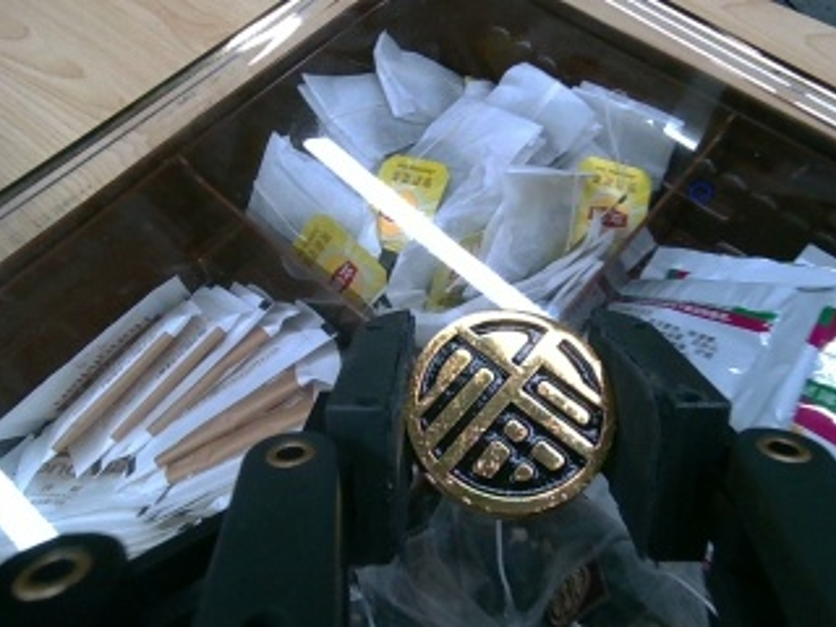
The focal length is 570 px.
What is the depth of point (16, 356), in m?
0.163
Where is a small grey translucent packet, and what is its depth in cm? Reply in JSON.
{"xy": [421, 84], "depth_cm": 21.0}
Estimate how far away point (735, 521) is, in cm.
6.9
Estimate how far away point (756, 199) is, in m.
0.190
